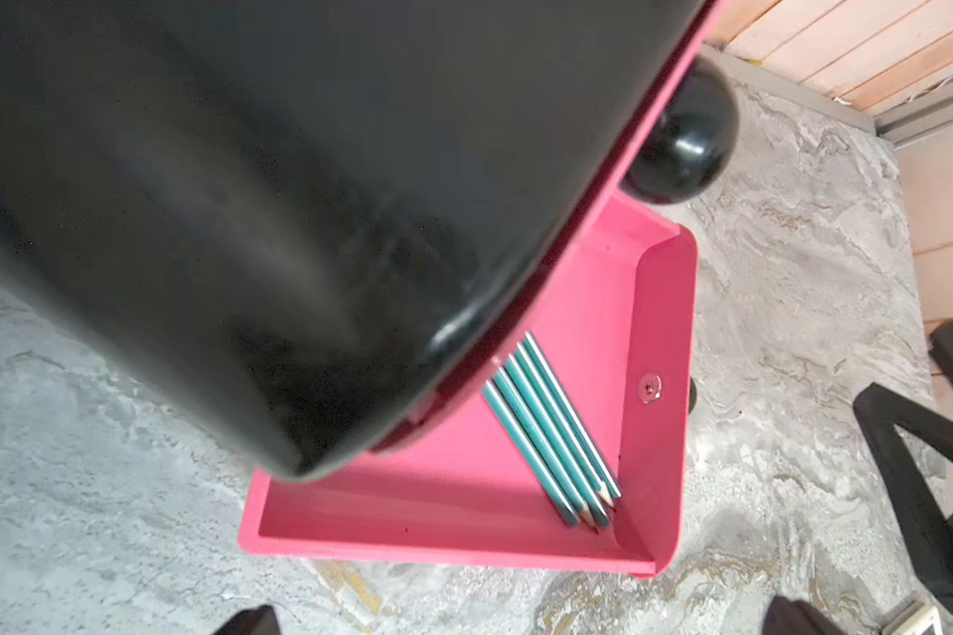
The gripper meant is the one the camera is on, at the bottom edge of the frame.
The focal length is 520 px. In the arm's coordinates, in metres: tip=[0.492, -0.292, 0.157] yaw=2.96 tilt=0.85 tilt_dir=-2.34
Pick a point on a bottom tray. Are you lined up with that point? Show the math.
Bottom tray: pixel (445, 501)
Spot straight below the gripper: (339, 524)
Error right in the image ≈ 0.047 m
Error up in the image ≈ 0.006 m
Image right, in the arm's axes = (cos(yaw), sin(yaw)) = (cos(2.96), sin(2.96)) = (-0.984, 0.181)
Image up, in the arm's axes = (-sin(yaw), cos(yaw)) = (-0.181, -0.984)
Move = error right × image right + error up × image up = 0.047 × (-0.984, 0.181) + 0.006 × (-0.181, -0.984) = (-0.047, 0.003) m
Goal = tip + move = (0.492, -0.292) + (-0.047, 0.003) = (0.445, -0.289) m
Distance to move = √((-0.047)² + 0.003²) = 0.047 m
Lined up (within 0.02 m)? 0.047 ≥ 0.02, so no
